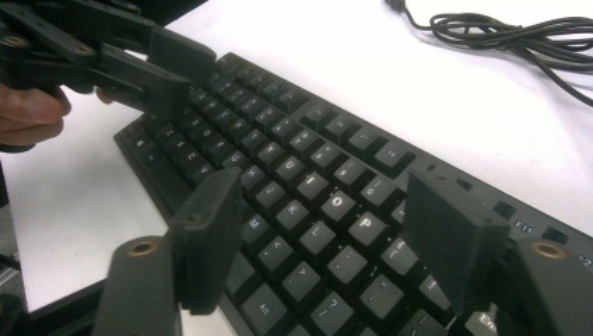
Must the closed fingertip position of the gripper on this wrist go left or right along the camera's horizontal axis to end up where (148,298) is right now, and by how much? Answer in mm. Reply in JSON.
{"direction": "left", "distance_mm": 34}

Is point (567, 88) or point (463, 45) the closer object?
point (567, 88)

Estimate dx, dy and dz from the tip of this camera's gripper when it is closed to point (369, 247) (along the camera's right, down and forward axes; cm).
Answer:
(2.4, 2.9, 2.3)

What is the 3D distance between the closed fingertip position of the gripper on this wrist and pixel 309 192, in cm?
4.8

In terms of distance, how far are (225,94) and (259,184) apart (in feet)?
0.319

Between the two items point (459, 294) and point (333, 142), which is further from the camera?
point (333, 142)

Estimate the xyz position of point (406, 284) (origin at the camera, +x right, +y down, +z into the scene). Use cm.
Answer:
(4.5, 4.8, 12.3)

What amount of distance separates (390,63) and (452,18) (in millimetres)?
63

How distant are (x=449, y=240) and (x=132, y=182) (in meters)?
0.227

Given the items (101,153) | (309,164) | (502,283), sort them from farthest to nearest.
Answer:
(101,153) → (309,164) → (502,283)

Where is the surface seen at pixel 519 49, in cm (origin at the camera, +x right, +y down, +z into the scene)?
(15.6, -8.3, 21.1)

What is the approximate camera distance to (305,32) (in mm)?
308

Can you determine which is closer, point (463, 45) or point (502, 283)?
point (502, 283)

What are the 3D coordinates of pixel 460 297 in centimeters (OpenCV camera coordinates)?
(3.9, 3.1, 7.2)

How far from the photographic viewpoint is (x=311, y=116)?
0.636ft

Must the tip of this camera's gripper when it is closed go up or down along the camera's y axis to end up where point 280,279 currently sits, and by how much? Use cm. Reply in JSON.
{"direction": "down", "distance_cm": 4.5}

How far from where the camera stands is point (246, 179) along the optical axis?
0.583ft

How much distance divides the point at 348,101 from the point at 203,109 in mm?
110

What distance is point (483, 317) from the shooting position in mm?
107

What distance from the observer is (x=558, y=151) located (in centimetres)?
16.3

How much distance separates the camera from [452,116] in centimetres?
19.6

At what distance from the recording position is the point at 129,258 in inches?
2.45

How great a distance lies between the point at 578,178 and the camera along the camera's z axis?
151 mm

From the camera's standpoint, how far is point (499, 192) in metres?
0.135

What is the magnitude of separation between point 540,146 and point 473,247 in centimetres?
14.3

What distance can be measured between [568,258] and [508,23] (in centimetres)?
25.3

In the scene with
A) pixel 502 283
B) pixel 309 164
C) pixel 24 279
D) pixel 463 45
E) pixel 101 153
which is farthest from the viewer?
pixel 101 153
